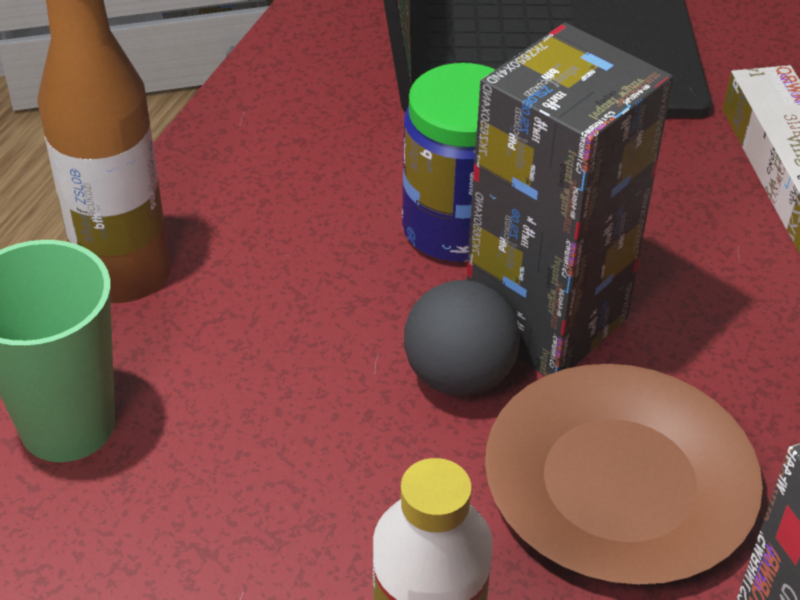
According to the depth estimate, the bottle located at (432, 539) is 23.3 in from the camera.
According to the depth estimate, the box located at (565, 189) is 28.1 in from the camera.
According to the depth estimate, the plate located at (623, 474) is 30.0 in from the camera.
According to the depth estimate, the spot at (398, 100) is 39.5 in from the camera.
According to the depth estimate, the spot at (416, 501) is 23.0 in from the camera.
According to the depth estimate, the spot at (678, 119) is 39.0 in from the camera.
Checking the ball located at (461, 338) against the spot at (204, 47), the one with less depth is the ball located at (461, 338).
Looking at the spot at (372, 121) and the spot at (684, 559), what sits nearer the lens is the spot at (684, 559).
